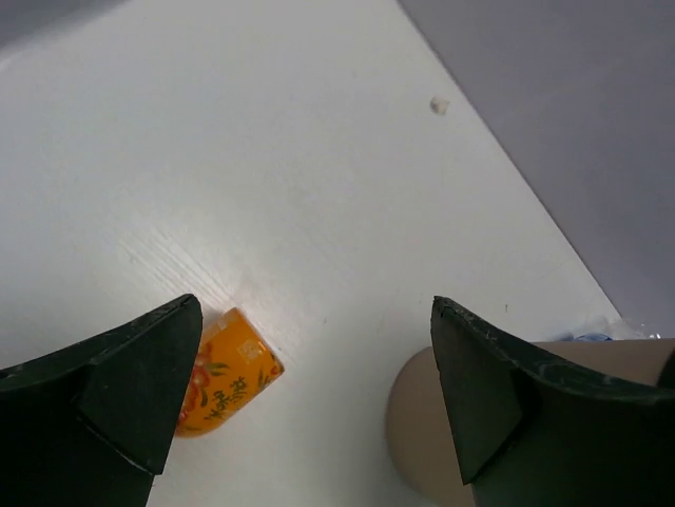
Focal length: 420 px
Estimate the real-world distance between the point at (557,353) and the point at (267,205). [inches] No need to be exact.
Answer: Roughly 10 in in a straight line.
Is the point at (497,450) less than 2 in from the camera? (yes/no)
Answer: No
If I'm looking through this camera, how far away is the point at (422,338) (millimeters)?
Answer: Depth: 450 mm.
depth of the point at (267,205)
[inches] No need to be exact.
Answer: Close to 15 in.
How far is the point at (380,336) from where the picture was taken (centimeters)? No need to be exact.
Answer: It's about 42 cm away.
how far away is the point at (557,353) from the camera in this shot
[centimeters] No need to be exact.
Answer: Its depth is about 30 cm.
